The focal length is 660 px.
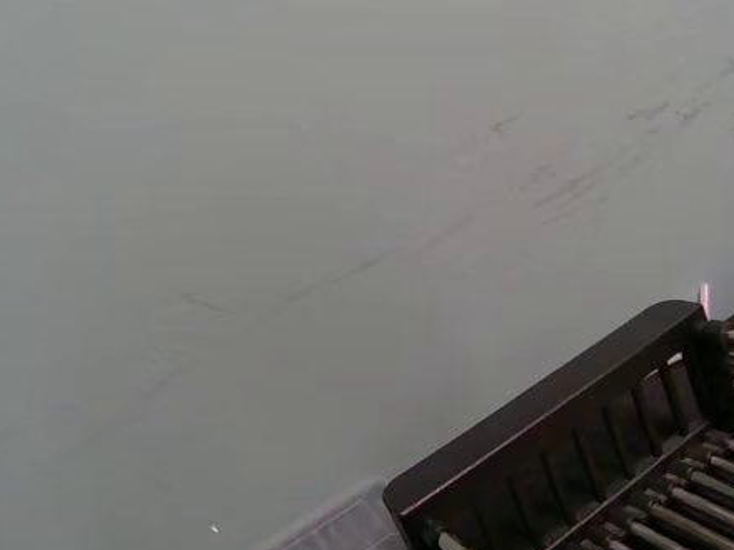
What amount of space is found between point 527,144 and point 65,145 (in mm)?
280

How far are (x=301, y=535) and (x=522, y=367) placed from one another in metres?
0.19

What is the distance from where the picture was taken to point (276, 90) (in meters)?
0.37

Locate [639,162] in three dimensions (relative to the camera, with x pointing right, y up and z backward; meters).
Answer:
(0.203, 0.084, -0.481)

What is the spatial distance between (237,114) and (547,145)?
0.690 ft

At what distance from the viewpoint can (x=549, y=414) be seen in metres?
0.38

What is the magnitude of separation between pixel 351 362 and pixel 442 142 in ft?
0.50

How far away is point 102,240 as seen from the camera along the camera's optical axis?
368 millimetres

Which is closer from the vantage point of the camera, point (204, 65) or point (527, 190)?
point (204, 65)

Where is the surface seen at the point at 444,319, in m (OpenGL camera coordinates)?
(0.052, -0.030, -0.444)

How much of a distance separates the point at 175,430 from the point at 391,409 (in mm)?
138

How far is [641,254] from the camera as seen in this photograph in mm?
501

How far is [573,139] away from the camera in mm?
454

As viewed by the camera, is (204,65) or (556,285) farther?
(556,285)

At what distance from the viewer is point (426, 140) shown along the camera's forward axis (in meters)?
0.41

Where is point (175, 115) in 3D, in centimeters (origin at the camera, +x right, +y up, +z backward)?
(-10.2, 8.6, -35.9)

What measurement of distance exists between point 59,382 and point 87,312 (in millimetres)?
45

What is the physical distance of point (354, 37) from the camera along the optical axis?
0.37 metres

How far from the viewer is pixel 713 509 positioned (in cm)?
36.1

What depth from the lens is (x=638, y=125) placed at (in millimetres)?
474
